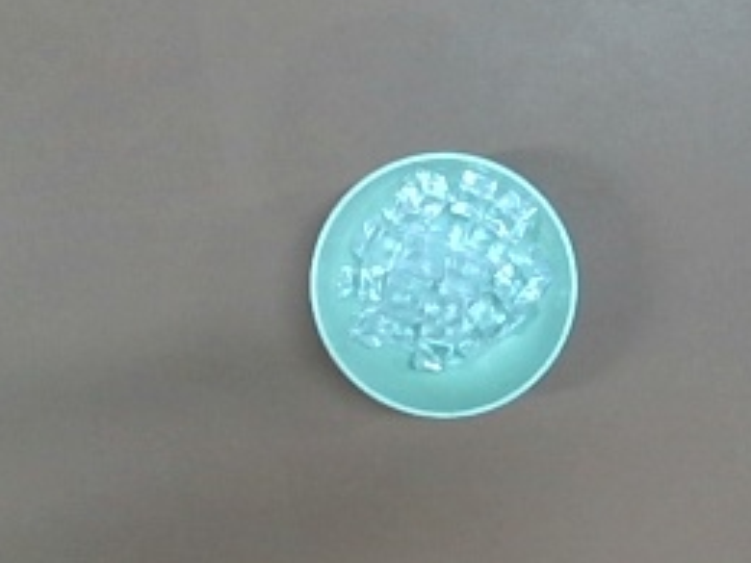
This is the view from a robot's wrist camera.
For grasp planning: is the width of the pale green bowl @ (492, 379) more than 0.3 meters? no
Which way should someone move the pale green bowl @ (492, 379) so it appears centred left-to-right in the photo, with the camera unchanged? left
